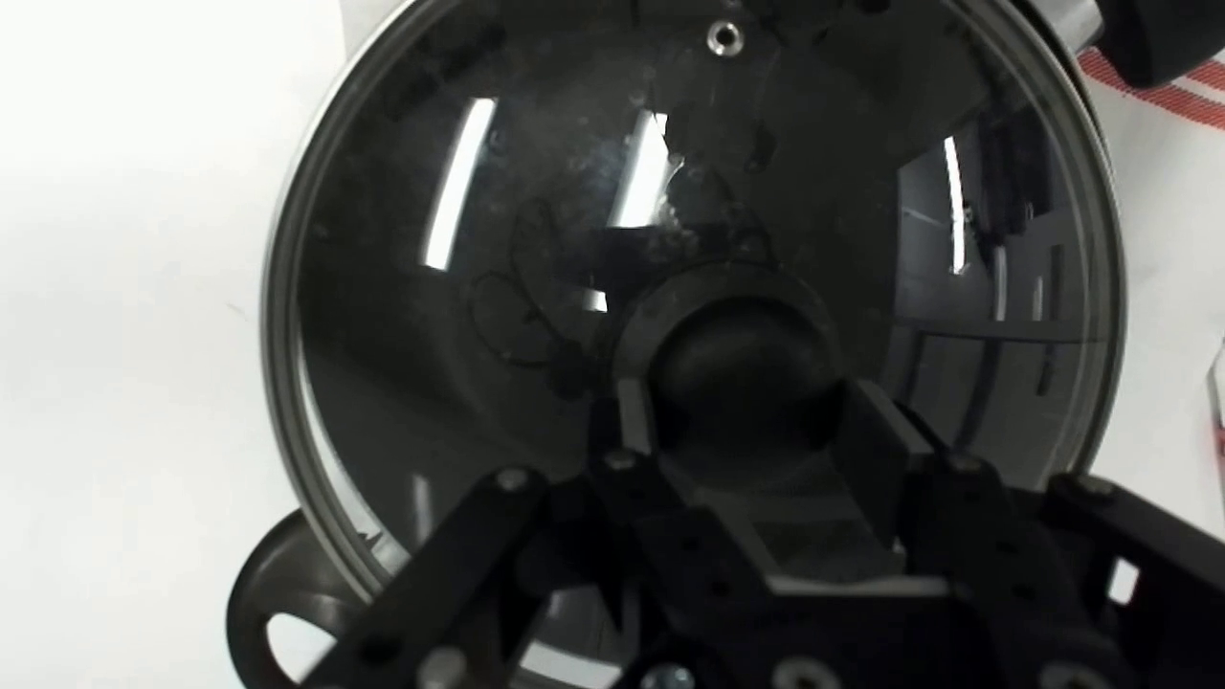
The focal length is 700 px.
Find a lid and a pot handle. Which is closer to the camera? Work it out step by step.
Lid: at (733, 202), depth ≈ 20.4 cm
Pot handle: at (291, 582), depth ≈ 22.6 cm
Compare the depths: 20.4 < 22.6
Answer: lid
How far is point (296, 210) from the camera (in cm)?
20.1
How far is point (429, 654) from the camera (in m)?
0.083
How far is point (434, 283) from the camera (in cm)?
20.7
